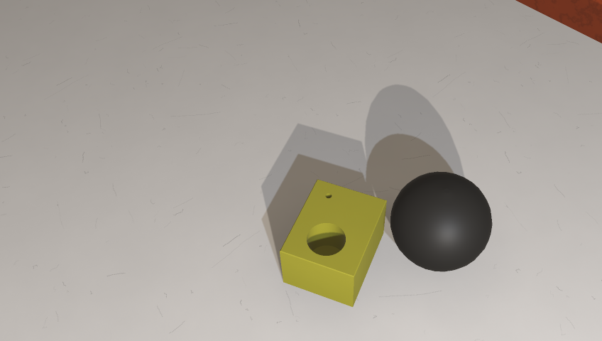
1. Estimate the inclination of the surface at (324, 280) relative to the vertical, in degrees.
about 0 degrees
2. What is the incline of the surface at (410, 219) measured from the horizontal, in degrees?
about 51 degrees
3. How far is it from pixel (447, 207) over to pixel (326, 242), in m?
about 0.091 m
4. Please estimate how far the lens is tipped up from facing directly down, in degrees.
about 40 degrees
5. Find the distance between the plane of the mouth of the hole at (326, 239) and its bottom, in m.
about 0.027 m
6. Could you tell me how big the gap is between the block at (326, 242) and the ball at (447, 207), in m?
about 0.005 m
